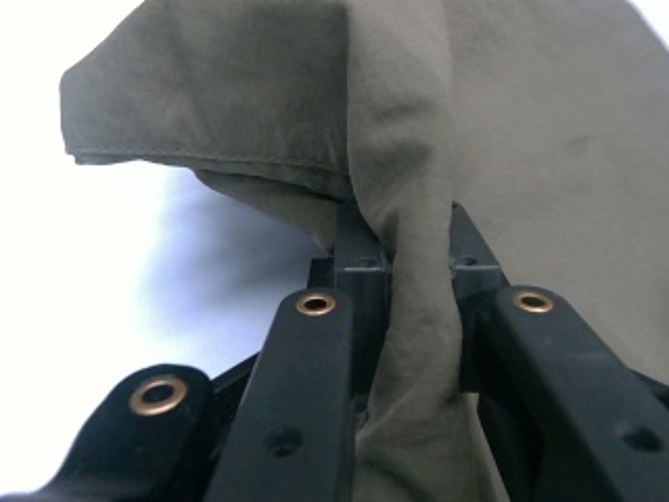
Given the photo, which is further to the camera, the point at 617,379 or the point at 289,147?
the point at 289,147

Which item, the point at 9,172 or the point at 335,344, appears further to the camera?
the point at 9,172

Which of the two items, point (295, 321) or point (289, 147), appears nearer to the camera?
point (295, 321)

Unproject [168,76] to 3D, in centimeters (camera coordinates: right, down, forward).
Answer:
(-3.8, -4.0, 10.7)

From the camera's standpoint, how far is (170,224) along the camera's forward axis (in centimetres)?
15.1

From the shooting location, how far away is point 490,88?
0.194 m

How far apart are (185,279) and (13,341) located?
1.84 inches

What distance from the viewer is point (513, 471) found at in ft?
0.217

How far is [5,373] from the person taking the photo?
12.5 cm

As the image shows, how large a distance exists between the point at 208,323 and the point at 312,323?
0.076m

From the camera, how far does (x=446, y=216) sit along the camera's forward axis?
0.279ft

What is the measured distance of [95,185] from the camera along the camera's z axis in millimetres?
155

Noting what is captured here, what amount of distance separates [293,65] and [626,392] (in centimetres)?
8.7

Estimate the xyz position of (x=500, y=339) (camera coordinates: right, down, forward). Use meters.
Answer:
(0.026, 0.014, 0.069)

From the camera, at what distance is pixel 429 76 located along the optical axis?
91 millimetres

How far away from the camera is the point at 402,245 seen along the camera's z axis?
0.082m

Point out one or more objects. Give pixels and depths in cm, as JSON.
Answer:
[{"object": "green cloth", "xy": [423, 260], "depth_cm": 8.0}]

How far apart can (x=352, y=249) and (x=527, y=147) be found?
0.410 feet
